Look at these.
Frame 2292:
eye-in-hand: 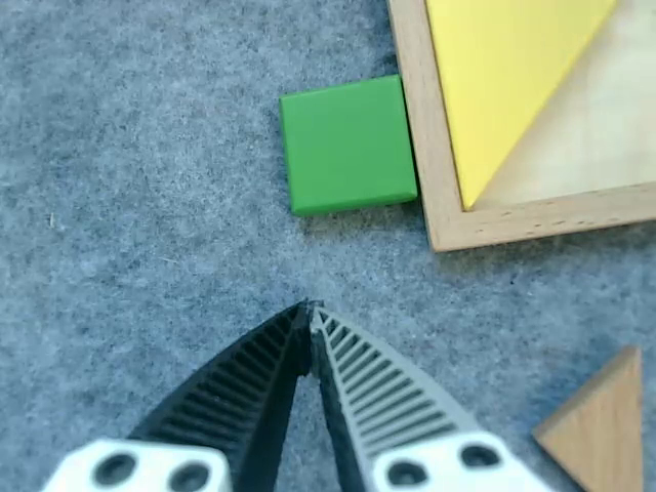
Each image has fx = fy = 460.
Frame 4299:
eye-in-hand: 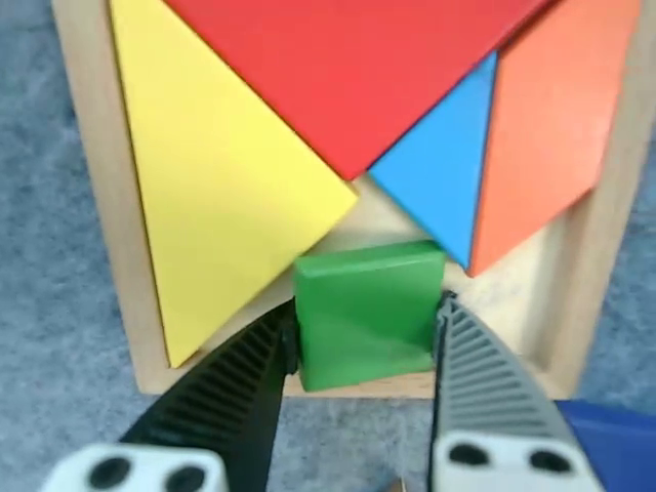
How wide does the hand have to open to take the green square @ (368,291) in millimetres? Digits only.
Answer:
34
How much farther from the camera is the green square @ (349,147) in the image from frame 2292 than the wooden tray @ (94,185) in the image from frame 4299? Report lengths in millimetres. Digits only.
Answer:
22
